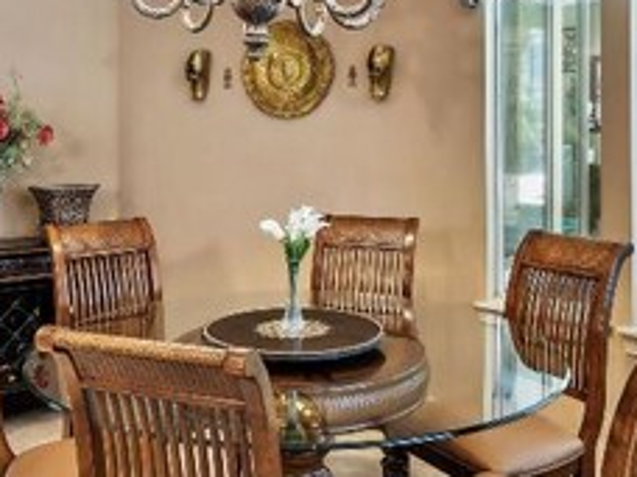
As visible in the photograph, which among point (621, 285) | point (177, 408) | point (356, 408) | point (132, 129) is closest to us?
point (177, 408)

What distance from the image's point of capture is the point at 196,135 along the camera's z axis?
4.54m

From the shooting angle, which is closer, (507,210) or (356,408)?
(356,408)

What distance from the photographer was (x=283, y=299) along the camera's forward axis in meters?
3.37

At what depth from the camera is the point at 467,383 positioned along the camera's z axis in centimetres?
239

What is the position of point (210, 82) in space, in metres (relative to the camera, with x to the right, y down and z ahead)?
(-0.56, -0.83, 4.46)

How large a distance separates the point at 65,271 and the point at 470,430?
1.65 m

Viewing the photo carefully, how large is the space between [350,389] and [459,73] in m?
2.26

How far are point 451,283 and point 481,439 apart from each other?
156cm

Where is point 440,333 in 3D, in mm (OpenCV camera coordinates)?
(405, 302, 2906)

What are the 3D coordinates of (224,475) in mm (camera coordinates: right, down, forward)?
(-172, 432, 1673)

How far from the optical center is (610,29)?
3437 millimetres

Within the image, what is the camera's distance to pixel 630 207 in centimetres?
344

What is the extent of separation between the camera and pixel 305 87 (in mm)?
4307

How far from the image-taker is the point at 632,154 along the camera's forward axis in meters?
3.42

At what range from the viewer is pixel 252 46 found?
2.66m

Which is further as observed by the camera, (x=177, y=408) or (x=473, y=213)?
(x=473, y=213)

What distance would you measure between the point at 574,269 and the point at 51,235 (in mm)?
1785

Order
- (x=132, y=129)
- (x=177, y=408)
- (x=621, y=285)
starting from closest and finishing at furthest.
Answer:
1. (x=177, y=408)
2. (x=621, y=285)
3. (x=132, y=129)

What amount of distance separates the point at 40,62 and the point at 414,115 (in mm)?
1959

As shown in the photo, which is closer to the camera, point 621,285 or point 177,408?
point 177,408

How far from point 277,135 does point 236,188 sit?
0.36 meters

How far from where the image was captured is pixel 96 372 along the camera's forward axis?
1.69m
